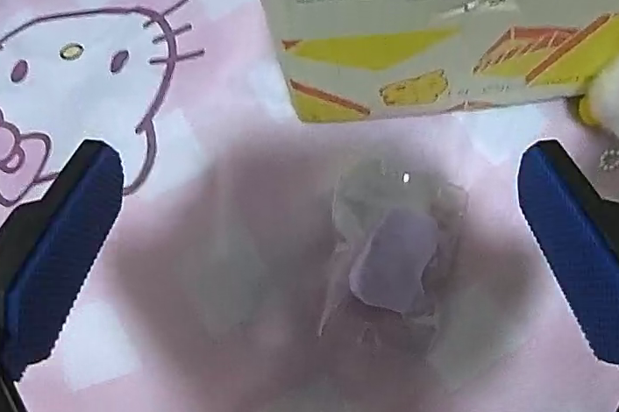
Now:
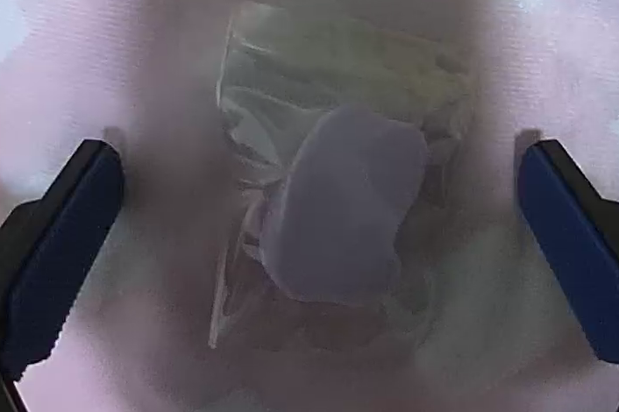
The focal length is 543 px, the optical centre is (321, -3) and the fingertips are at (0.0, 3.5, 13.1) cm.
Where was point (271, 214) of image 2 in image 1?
[356, 263]
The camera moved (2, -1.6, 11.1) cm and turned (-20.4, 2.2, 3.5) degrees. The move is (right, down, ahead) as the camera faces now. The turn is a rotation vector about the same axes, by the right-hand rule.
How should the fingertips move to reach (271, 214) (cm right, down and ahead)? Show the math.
Same point in image 1: (356, 263)
Lens distortion: too large to triangulate
Depth: about 11.0 cm
Right of the camera: about -1.1 cm
Down from the camera: about 4.7 cm
From the fingertips = (right, down, depth) - fingertips = (-1.1, 4.7, 11.0) - (0.0, 3.5, 13.1) = (-1.1, 1.2, -2.1) cm
Between the fingers? yes
